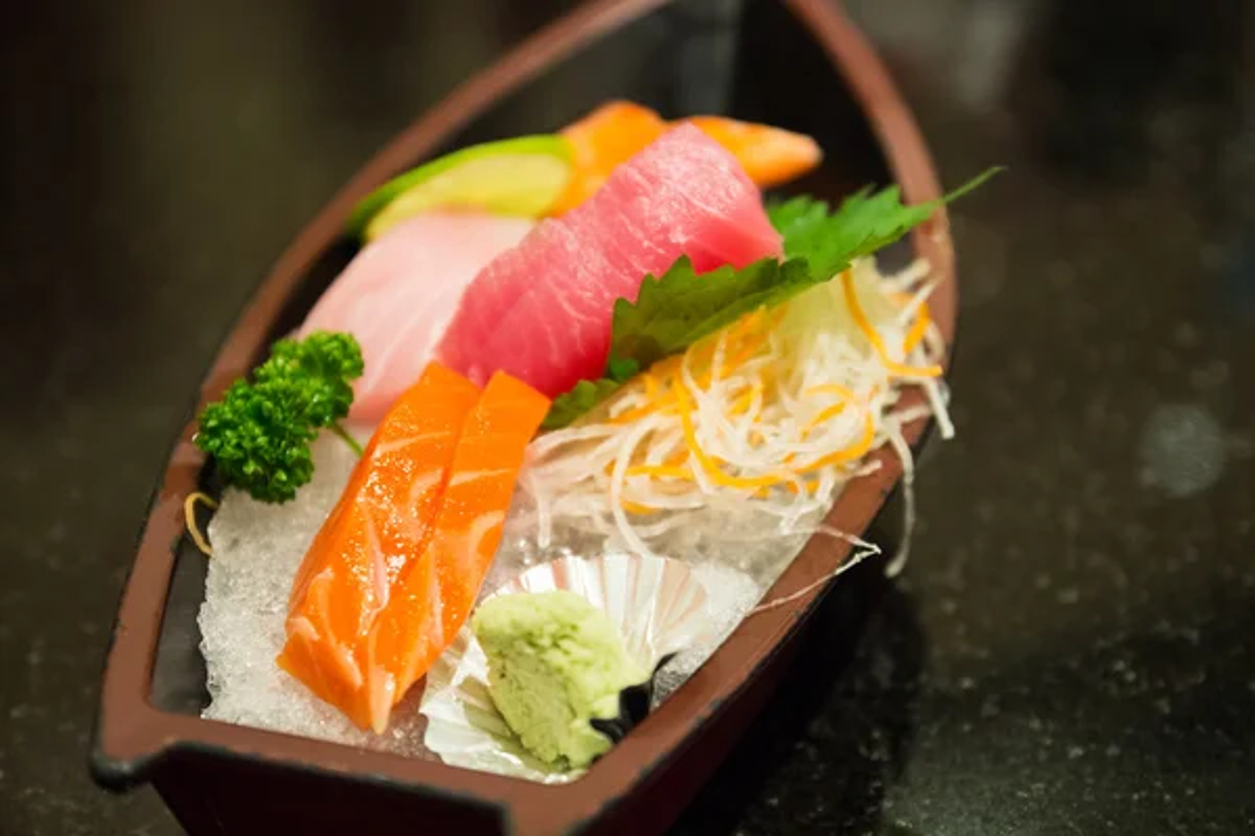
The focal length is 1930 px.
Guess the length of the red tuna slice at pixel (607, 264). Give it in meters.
0.065m

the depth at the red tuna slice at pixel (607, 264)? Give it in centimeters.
35.5cm

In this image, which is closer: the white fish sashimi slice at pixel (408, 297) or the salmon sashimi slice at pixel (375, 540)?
the salmon sashimi slice

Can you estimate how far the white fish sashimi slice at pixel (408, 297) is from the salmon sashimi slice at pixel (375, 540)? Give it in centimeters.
6.7cm

